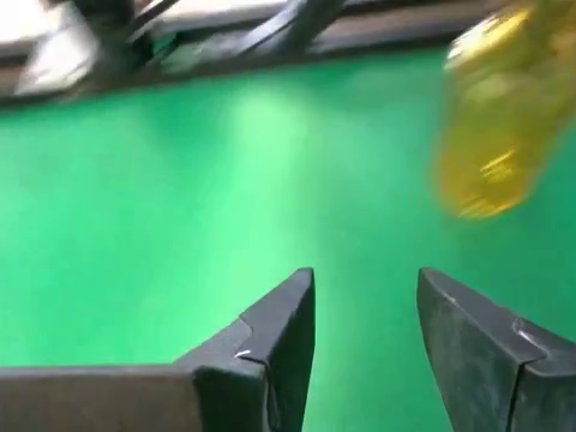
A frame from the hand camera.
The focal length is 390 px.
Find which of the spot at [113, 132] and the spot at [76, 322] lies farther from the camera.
The spot at [113, 132]
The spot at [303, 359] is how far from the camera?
83 millimetres
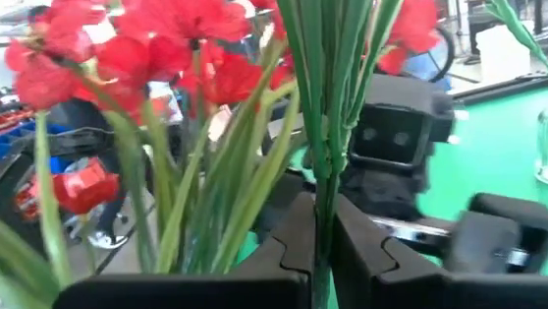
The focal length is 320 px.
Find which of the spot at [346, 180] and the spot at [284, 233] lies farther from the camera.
The spot at [346, 180]
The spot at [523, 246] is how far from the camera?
173 millimetres
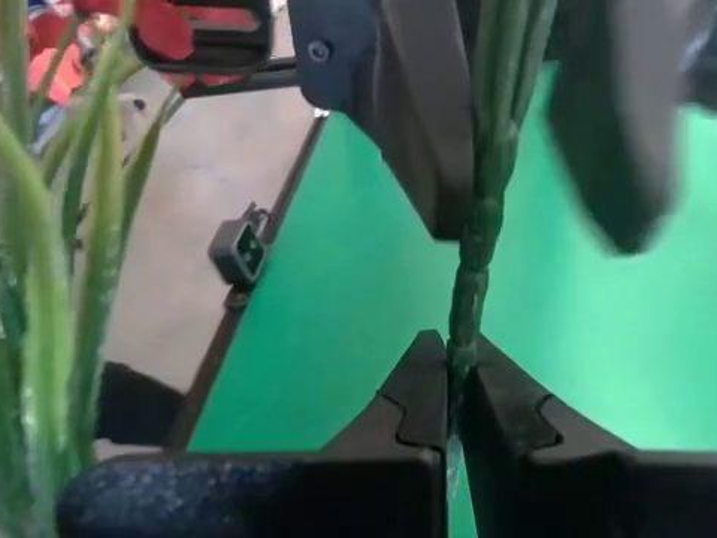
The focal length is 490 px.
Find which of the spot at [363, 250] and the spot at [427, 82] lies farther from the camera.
The spot at [363, 250]
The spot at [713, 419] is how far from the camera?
288 millimetres
